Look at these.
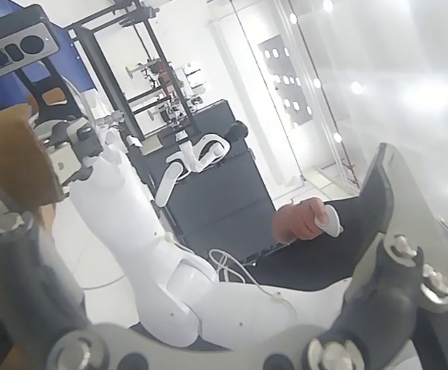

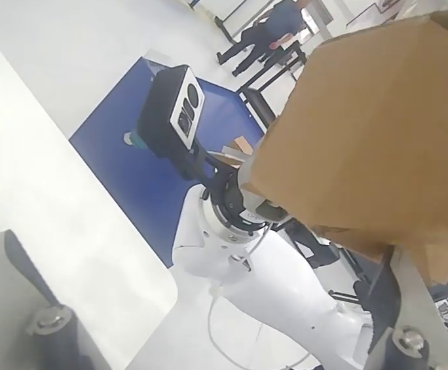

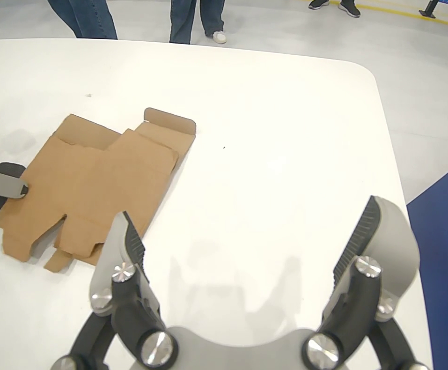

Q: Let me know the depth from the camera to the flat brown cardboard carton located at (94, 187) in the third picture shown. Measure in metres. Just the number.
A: 0.25
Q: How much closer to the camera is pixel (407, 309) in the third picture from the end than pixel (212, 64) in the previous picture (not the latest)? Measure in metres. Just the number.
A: 4.49
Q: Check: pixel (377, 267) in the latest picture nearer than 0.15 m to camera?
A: yes
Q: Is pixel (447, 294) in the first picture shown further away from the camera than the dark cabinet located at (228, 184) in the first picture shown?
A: no
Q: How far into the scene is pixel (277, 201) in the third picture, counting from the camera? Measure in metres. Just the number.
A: 0.26
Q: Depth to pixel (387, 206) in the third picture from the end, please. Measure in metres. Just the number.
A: 0.10
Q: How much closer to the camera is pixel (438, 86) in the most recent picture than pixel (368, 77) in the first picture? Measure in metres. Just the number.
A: 5.21
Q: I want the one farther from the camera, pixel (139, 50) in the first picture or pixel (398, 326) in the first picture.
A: pixel (139, 50) in the first picture
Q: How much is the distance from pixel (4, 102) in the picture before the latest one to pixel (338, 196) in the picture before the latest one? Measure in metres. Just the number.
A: 0.59
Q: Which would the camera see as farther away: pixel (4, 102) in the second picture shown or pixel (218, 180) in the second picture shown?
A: pixel (4, 102) in the second picture shown
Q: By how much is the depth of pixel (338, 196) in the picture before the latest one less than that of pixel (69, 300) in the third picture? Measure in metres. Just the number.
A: 0.09
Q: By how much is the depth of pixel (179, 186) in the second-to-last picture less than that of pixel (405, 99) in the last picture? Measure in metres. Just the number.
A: 0.76
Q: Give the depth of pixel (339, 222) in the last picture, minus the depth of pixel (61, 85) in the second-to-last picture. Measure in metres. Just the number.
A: -1.58
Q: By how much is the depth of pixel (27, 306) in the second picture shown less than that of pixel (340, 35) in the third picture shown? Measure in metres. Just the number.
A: 1.86
